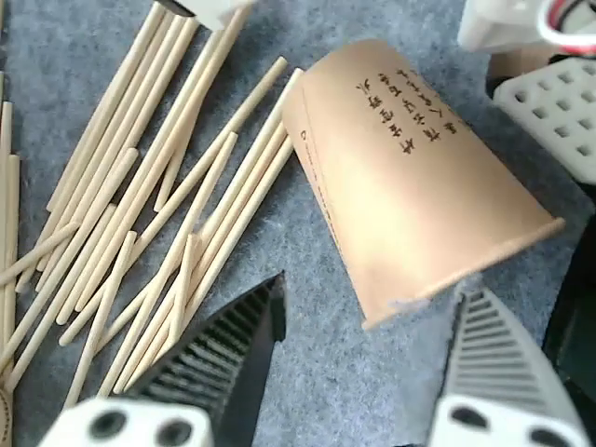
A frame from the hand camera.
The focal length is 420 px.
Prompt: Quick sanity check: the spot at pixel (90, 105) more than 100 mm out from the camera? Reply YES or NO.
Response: YES

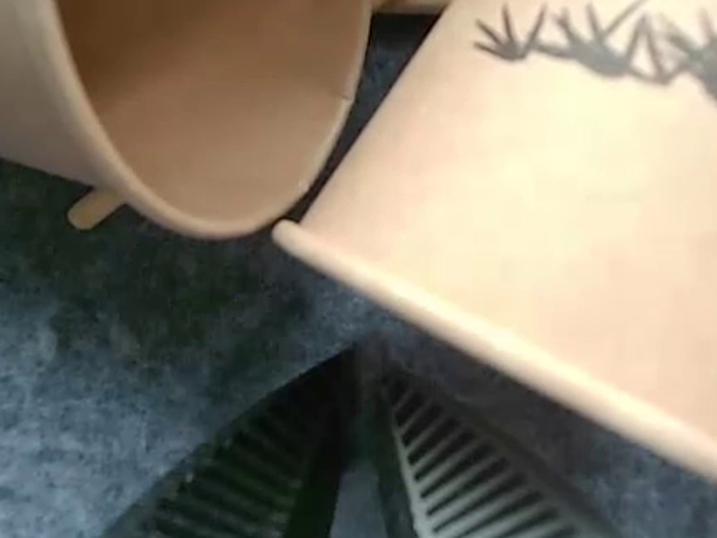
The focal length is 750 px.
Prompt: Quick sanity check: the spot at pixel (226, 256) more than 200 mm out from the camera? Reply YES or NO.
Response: NO

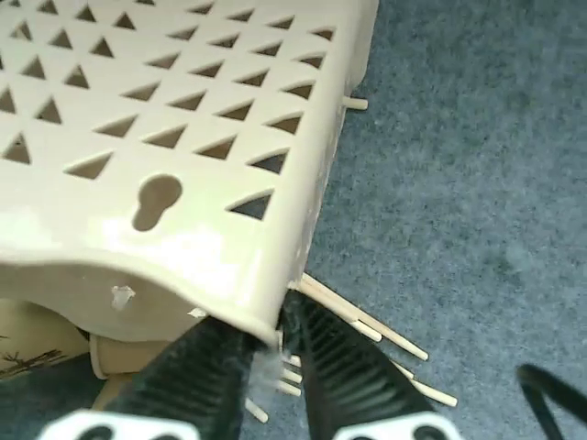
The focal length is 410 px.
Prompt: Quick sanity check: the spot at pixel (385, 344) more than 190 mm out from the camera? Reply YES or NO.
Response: YES

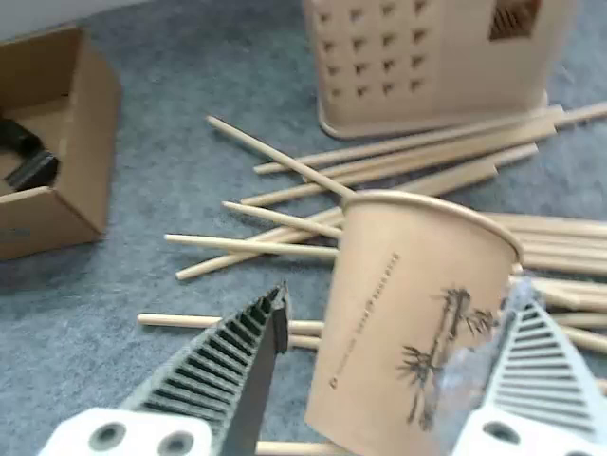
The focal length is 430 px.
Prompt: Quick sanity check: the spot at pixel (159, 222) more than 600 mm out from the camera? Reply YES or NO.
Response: NO

